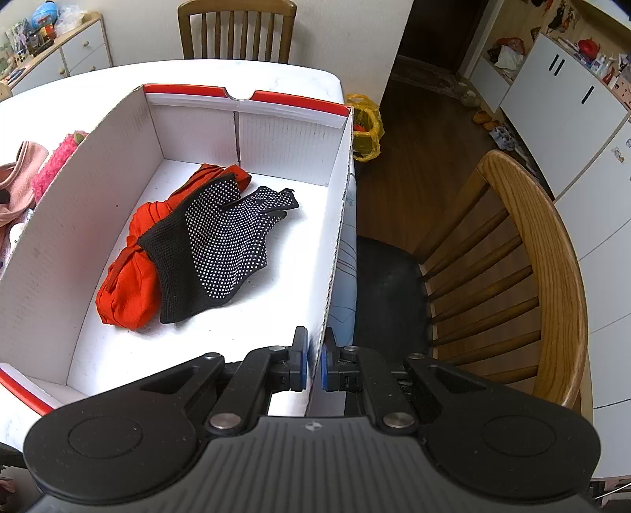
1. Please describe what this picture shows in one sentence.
A black gripper is positioned before a table in a home interior, with wooden chairs and white cabinets nearby and an open white box containing a red cloth item and a black glove-like item with white dots.
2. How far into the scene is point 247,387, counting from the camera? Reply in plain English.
About 0.2 feet from the camera.
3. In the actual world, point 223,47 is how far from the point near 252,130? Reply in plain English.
Straight line: 3.3 feet.
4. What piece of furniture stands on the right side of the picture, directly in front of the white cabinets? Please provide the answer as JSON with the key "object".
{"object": "wooden chair"}
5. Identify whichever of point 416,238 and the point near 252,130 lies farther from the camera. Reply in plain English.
Point 416,238 is further.
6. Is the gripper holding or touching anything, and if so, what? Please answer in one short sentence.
The gripper is not holding anything, though its jaws are at the near edge of the white box.
